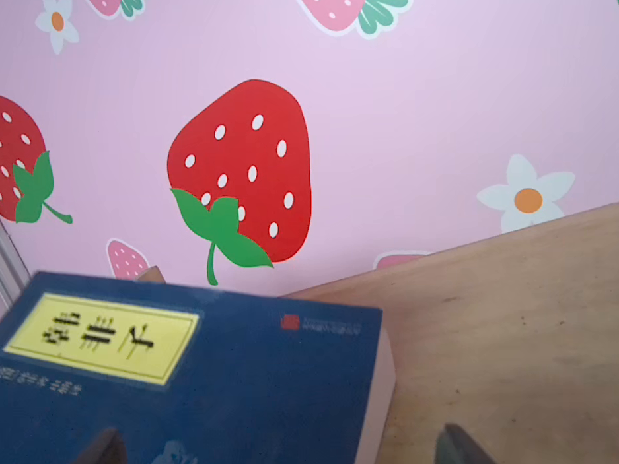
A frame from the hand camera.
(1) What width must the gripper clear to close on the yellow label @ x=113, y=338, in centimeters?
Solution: 3.0 cm.
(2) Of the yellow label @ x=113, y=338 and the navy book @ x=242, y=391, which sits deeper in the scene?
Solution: The yellow label.
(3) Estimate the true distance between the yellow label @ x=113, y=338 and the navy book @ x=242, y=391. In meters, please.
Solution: 0.066 m.
